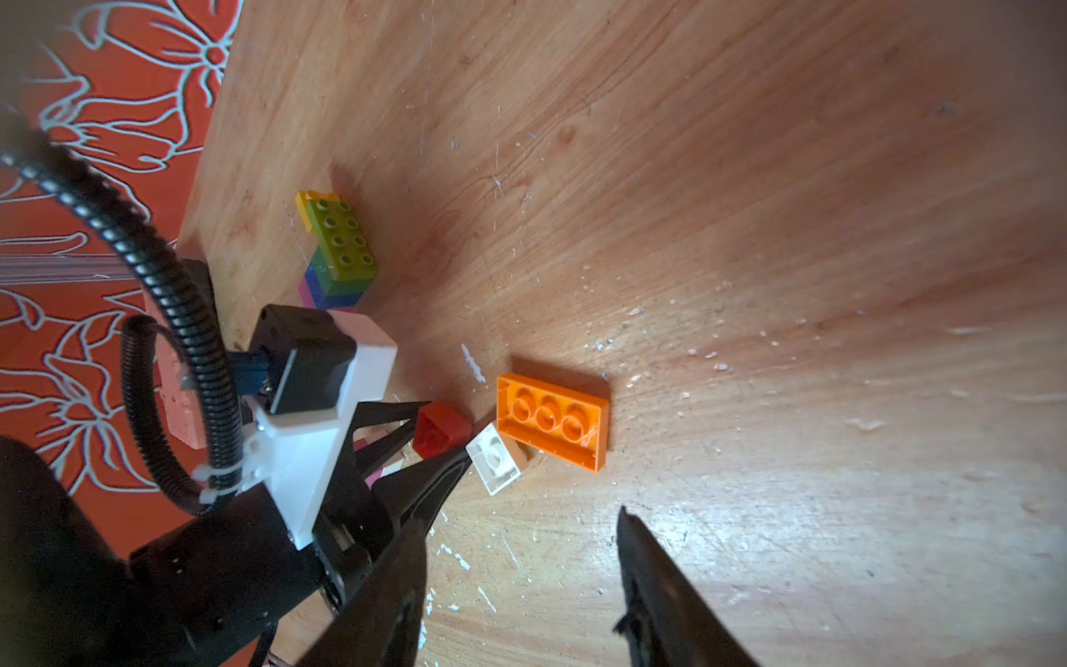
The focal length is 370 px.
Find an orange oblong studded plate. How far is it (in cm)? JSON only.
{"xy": [553, 418], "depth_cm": 19.3}
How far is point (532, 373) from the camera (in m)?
0.212
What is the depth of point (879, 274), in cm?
11.9
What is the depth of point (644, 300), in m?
0.167
